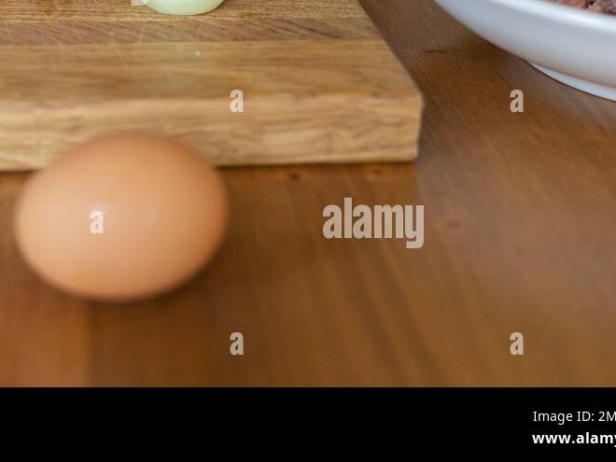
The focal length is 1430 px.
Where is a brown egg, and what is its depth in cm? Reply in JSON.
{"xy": [121, 218], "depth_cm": 44.6}
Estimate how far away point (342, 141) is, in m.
0.528
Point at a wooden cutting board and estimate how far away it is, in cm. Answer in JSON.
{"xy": [44, 70], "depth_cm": 54.3}
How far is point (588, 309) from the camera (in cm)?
46.1
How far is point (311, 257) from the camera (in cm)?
48.3
